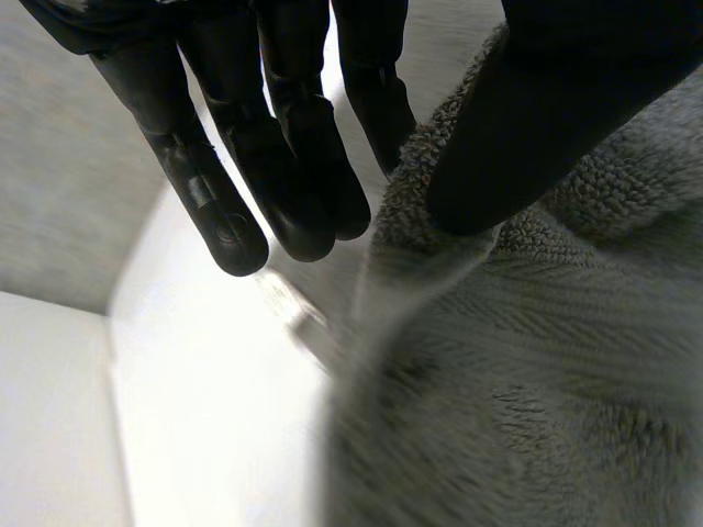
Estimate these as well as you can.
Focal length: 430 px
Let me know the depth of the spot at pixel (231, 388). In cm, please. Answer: 34
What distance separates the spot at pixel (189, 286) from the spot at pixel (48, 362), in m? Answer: 0.21
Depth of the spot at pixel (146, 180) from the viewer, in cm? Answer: 65
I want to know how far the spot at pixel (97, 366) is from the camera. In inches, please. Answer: 21
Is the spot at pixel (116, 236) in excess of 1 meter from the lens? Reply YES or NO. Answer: NO
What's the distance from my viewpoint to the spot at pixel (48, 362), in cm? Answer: 50
